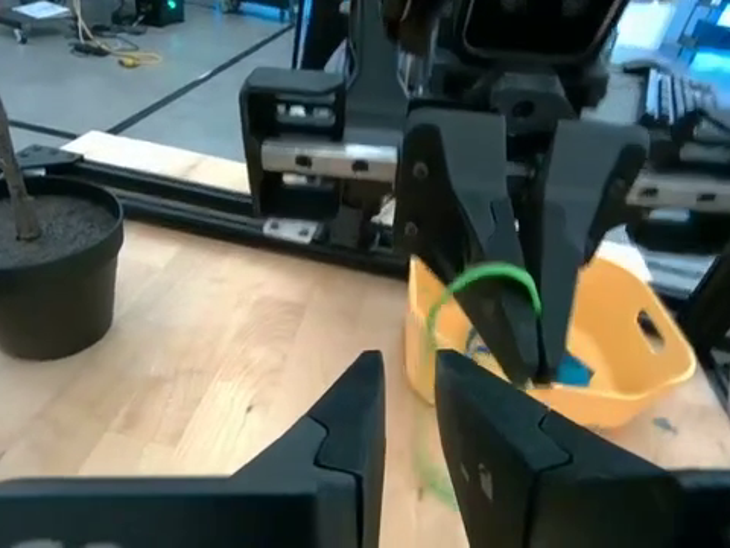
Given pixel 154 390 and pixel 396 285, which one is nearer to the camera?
pixel 154 390

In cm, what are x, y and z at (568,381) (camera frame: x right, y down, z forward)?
(16.4, 8.7, 39.8)

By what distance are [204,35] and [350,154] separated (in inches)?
194.55

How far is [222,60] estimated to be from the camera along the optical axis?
153.27 inches

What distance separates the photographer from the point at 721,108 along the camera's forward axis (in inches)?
6.43

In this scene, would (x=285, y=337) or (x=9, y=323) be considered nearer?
(x=9, y=323)

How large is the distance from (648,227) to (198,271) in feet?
1.249

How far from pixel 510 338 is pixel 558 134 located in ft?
0.214

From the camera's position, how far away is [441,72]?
0.170 meters

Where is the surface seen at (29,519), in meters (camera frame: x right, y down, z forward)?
(-0.024, 0.018, 0.035)

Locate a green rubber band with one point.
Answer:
[505, 271]

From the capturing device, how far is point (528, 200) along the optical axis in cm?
16.2

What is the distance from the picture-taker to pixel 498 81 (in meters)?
0.167

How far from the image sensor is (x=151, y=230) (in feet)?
1.655

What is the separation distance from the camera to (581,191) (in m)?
0.147

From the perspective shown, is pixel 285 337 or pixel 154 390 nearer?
pixel 154 390

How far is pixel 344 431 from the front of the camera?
0.223 ft

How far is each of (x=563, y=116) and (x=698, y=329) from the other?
0.430m
